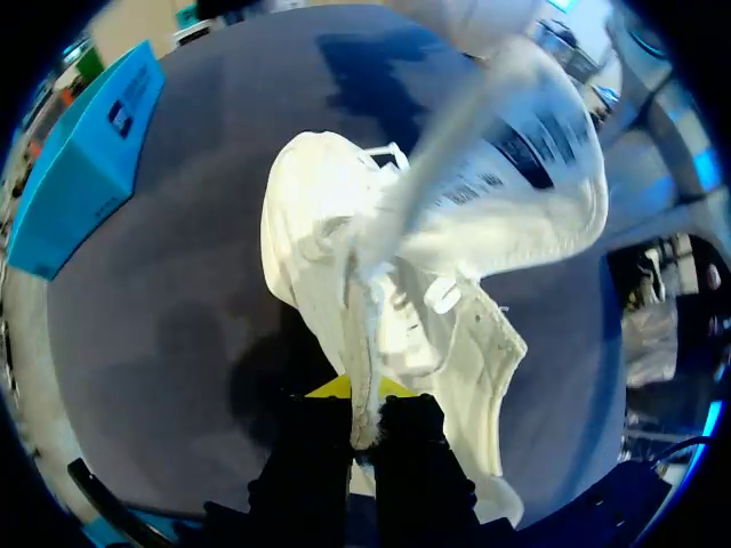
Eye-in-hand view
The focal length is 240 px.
Looking through the camera, point (179, 391) is about 16 centimetres away.
The camera is separated from point (244, 296) by 19 centimetres.
The depth of point (296, 97) is 24 centimetres.
The depth at point (184, 330) is 17 centimetres.
